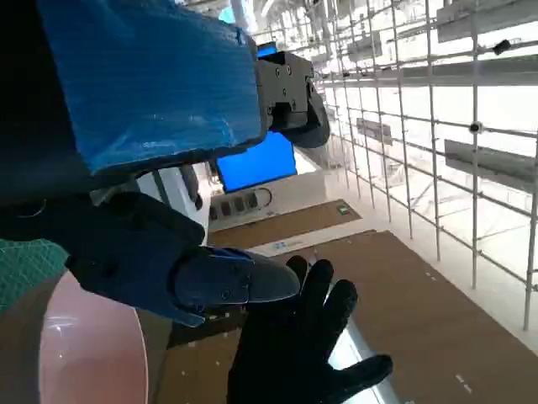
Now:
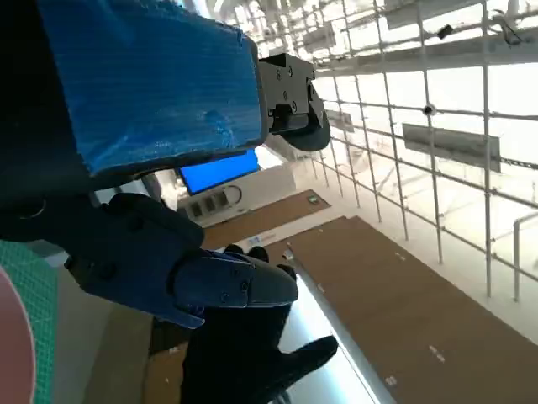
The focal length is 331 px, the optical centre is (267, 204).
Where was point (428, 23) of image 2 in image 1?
[483, 38]
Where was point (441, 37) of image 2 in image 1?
[497, 52]
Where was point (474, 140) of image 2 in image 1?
[523, 163]
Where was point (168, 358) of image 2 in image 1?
[185, 351]
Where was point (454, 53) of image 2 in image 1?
[510, 70]
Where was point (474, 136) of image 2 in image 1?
[523, 159]
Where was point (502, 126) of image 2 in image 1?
out of view
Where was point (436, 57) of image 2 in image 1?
[490, 73]
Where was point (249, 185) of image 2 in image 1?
[279, 189]
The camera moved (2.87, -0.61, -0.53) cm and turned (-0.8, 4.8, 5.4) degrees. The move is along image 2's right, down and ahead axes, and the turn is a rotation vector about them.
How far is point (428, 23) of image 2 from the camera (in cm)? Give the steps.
Same point in image 1: (483, 38)
Lens distortion: small
Without the rotation = (483, 38) rotated by (0.8, -4.8, -5.4) degrees = (431, 23)
Shift in x = 431 − 428 = 3 px, too small to triangulate
Depth ≈ 242.3 cm
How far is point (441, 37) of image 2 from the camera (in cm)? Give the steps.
Same point in image 1: (497, 52)
Lens distortion: small
Without the rotation = (497, 52) rotated by (0.8, -4.8, -5.4) degrees = (445, 35)
Shift in x = 445 − 441 = 4 px, too small to triangulate
Depth ≈ 234.7 cm
